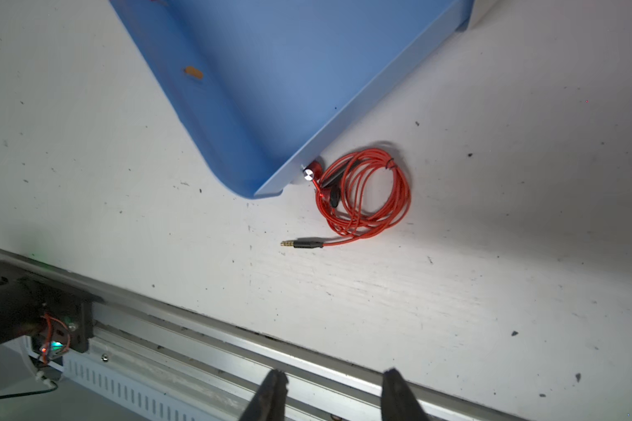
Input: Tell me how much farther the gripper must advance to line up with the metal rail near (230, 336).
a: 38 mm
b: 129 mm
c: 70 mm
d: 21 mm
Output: b
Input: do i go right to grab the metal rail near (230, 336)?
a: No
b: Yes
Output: a
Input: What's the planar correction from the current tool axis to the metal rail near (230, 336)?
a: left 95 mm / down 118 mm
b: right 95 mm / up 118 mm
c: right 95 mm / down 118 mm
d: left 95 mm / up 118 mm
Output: a
